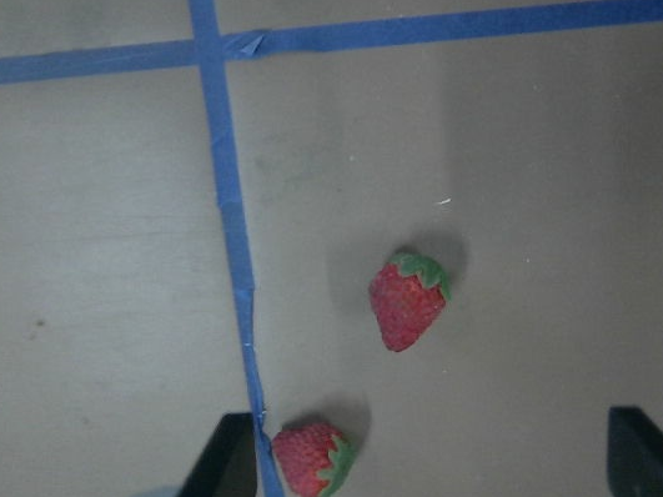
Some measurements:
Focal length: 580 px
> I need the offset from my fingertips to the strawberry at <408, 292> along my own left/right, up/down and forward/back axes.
0.1 inches to the left, 0.8 inches up and 2.7 inches forward
